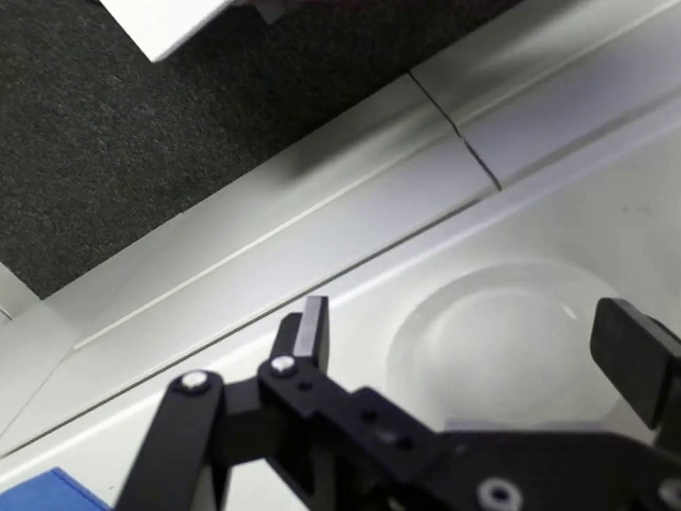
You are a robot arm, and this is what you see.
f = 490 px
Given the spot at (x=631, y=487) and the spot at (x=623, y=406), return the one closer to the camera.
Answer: spot at (x=631, y=487)
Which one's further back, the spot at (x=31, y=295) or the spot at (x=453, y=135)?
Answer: spot at (x=31, y=295)
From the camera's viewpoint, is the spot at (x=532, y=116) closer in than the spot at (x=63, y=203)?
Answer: yep
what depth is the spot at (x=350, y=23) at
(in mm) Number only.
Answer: 1088
